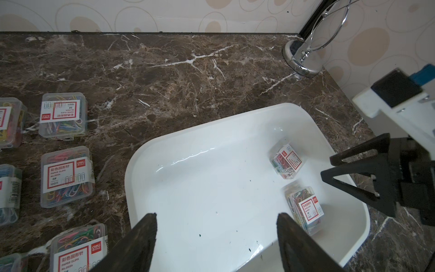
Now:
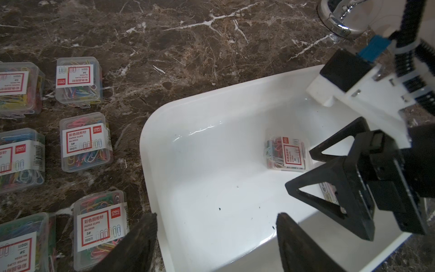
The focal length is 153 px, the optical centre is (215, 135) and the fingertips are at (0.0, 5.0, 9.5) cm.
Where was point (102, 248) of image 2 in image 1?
out of view
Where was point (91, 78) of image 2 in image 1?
[77, 113]
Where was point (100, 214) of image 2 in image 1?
[80, 251]
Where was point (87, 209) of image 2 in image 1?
[65, 246]
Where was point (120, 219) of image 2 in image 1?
[100, 254]
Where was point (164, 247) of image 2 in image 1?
out of view
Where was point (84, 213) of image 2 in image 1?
[62, 250]
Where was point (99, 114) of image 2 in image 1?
[83, 147]
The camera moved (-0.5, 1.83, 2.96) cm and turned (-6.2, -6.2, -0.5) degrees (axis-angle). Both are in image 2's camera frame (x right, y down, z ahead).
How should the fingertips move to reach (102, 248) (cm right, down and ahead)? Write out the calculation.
In image 1: out of view, so can't triangulate
Depth by eye ≈ 17.2 cm
Right of the camera ≈ -12.8 cm
Down from the camera ≈ 12.0 cm
Offset = (right, down, depth) - fingertips = (-12.8, 12.0, 17.2) - (0.0, 5.0, 9.5) = (-12.8, 7.0, 7.7) cm
Between the fingers? no
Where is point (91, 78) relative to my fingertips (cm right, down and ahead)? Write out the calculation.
In image 1: (77, 113)
Lens distortion: small, but non-square pixels can throw off triangulation
Depth by eye ≈ 22.7 cm
Right of the camera ≈ -18.5 cm
Down from the camera ≈ -7.9 cm
Offset = (right, down, depth) - fingertips = (-18.5, -7.9, 22.7) - (0.0, 5.0, 9.5) = (-18.5, -12.9, 13.2) cm
Between the fingers? no
